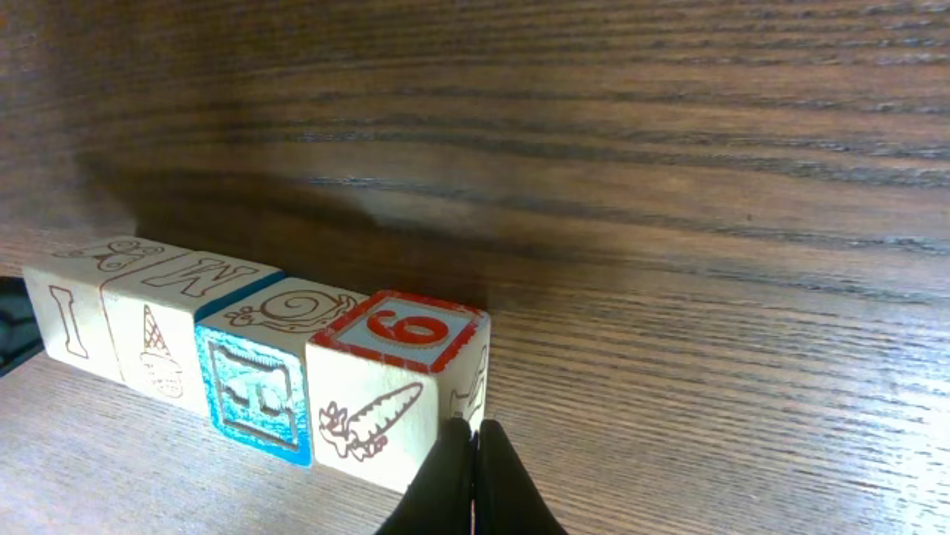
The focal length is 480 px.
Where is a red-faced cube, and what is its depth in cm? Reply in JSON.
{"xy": [397, 358], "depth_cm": 9.1}
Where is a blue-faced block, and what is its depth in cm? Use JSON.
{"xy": [253, 336], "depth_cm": 10.1}
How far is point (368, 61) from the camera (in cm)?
10.4
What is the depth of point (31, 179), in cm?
16.3
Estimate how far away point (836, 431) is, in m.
0.09
